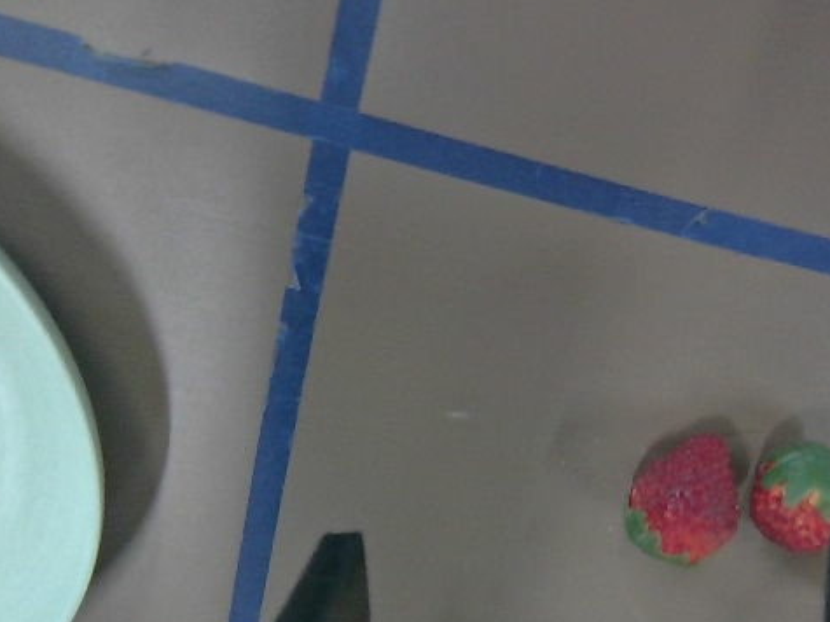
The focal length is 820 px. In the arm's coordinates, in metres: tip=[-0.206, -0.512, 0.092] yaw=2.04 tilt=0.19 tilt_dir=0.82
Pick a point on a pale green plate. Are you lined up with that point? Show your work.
Pale green plate: at (30, 446)
Where the gripper would land: (560, 381)
Gap right in the picture ≈ -0.148 m
Gap up in the picture ≈ -0.009 m
Picture right, in the arm's axes = (cos(yaw), sin(yaw)) = (cos(2.04), sin(2.04)) = (-0.452, 0.892)
Picture up, in the arm's axes = (-sin(yaw), cos(yaw)) = (-0.892, -0.452)
Move = gap right × picture right + gap up × picture up = -0.148 × (-0.452, 0.892) + (-0.009) × (-0.892, -0.452) = (0.075, -0.128) m
Target = tip + move = (-0.206, -0.512) + (0.075, -0.128) = (-0.131, -0.640) m
Distance to move = √(0.075² + (-0.128)²) = 0.148 m
Lined up (within 0.02 m)? 0.148 ≥ 0.02, so no
